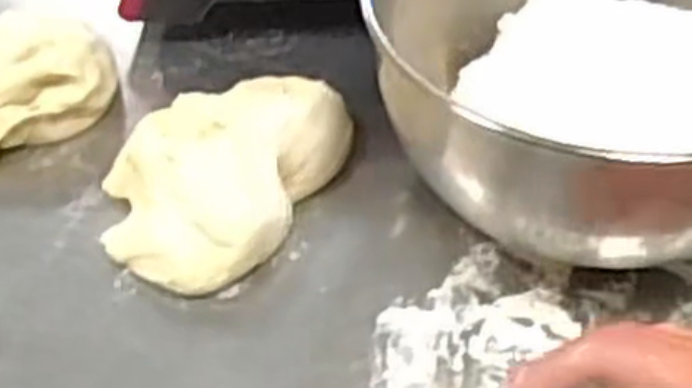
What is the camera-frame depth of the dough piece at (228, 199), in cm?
57.8
